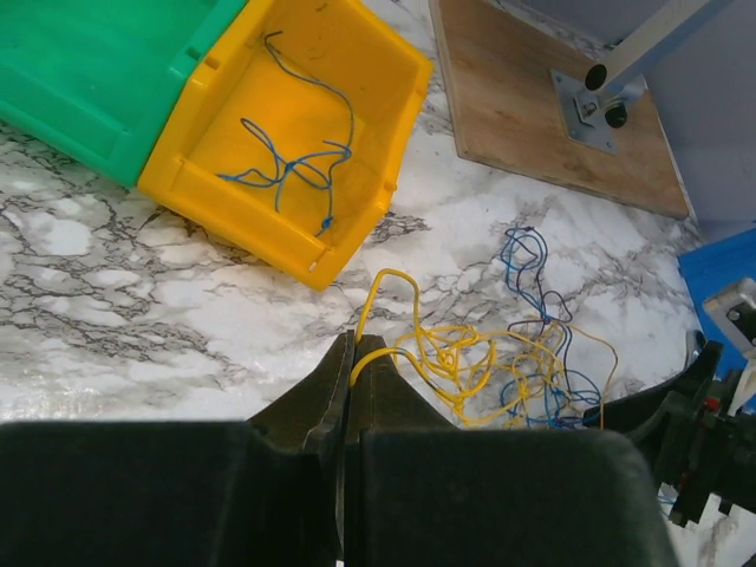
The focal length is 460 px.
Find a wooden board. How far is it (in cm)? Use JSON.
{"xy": [497, 59], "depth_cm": 50.9}
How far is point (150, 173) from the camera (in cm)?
23.9
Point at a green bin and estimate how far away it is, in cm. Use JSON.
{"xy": [96, 71], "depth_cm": 27.7}
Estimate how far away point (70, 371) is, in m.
0.228
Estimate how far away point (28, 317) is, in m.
0.226
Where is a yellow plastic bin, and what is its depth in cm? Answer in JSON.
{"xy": [332, 41], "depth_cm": 32.7}
